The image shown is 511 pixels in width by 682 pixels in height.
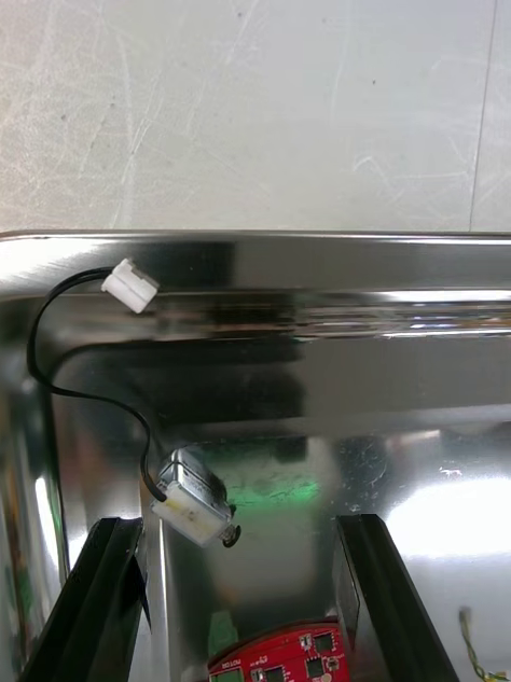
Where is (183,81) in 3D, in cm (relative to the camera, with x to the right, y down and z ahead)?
(-1.7, -6.3, 10.1)

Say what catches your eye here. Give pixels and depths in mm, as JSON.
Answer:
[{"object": "white connector", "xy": [133, 284], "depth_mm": 74}]

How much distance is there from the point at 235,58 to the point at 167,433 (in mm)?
99

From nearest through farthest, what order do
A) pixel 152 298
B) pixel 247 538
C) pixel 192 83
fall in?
pixel 152 298, pixel 192 83, pixel 247 538

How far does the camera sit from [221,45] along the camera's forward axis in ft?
0.328

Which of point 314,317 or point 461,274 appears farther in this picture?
point 314,317

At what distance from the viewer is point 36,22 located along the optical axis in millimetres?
93

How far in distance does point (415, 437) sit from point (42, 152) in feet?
0.430

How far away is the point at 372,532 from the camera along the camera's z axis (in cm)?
9.3

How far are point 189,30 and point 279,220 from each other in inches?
1.96

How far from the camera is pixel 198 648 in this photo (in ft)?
0.456

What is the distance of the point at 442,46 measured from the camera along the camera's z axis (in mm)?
109

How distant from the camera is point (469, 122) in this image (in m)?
0.114

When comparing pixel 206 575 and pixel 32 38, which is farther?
pixel 206 575

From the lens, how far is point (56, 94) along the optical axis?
0.097m

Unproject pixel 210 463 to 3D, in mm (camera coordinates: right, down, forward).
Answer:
(-13, 36, 124)

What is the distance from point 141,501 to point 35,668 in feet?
0.192

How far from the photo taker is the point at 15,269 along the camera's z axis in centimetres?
7.5
